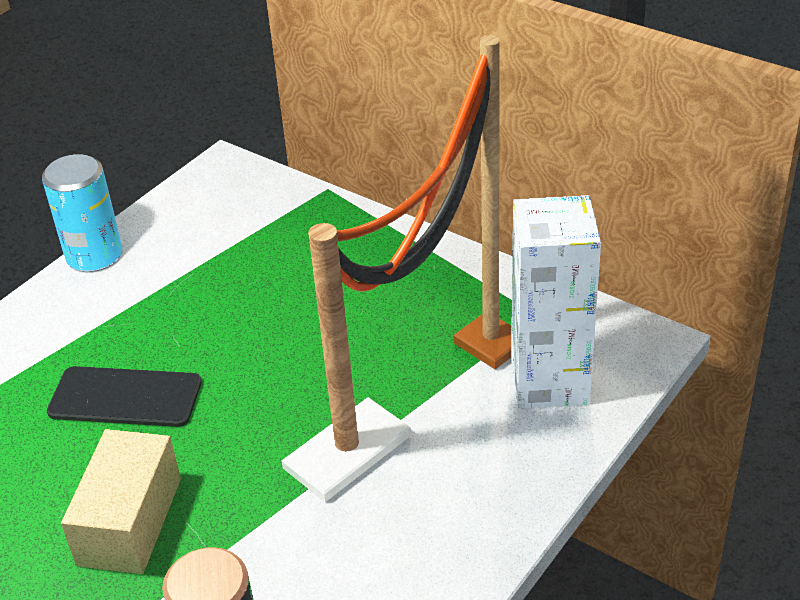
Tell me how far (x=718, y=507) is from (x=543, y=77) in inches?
24.91

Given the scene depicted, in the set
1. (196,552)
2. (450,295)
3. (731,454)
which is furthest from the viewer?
(731,454)

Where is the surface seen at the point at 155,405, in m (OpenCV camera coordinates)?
(-0.245, 0.106, 1.277)

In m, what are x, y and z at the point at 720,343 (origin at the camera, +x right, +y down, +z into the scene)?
(0.379, 0.051, 1.506)

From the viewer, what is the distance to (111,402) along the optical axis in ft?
4.21

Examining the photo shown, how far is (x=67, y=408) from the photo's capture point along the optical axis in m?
1.28

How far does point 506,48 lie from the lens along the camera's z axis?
1441mm

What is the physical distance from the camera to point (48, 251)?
2493 millimetres

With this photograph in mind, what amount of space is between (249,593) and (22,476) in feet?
1.15

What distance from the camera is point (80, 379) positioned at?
1310 millimetres

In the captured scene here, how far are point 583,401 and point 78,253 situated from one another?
23.22 inches

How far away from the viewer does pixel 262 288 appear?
1416 millimetres

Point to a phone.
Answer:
(125, 396)

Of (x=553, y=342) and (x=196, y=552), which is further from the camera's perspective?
(x=553, y=342)

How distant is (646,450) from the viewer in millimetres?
1698

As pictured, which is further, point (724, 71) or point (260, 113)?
point (260, 113)

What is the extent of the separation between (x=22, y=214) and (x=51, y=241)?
0.397ft

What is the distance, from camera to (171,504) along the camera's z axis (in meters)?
1.19

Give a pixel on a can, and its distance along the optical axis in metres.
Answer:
(82, 212), 1.394 metres
